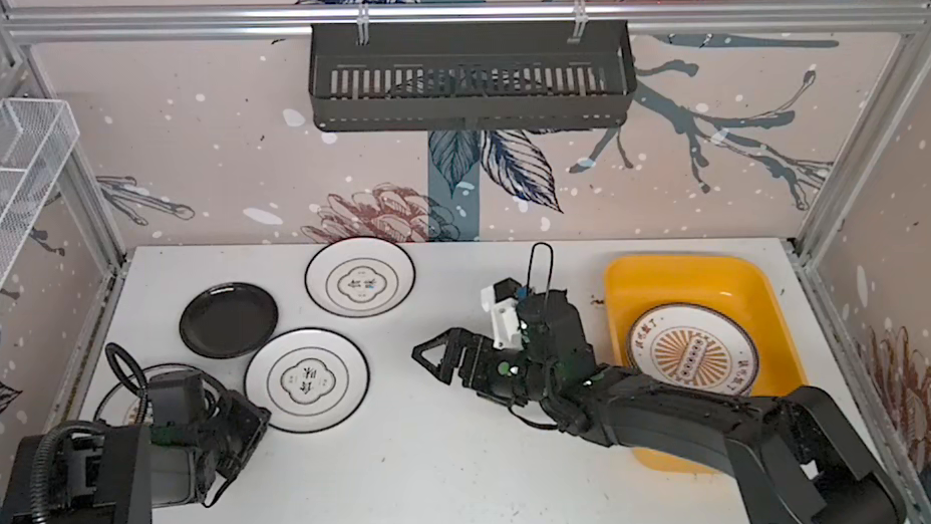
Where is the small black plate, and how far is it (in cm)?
(228, 319), 112.7 cm
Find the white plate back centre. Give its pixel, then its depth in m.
(349, 277), 1.184 m
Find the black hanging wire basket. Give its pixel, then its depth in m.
(539, 83), 1.066 m
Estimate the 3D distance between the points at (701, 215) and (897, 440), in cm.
44.4
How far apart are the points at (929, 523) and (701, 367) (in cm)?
35.2
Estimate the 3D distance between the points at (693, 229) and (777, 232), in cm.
14.1
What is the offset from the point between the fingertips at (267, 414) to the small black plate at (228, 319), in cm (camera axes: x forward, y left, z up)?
11.3, 8.5, 13.0
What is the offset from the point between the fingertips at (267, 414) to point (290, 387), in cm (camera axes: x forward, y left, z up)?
3.0, -2.7, 3.3
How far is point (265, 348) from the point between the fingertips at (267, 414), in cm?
10.5
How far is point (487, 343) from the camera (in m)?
0.854
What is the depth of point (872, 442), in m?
1.000
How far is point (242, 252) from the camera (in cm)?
122.8
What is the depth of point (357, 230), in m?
1.245
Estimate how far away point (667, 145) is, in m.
1.126
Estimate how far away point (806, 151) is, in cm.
112.9
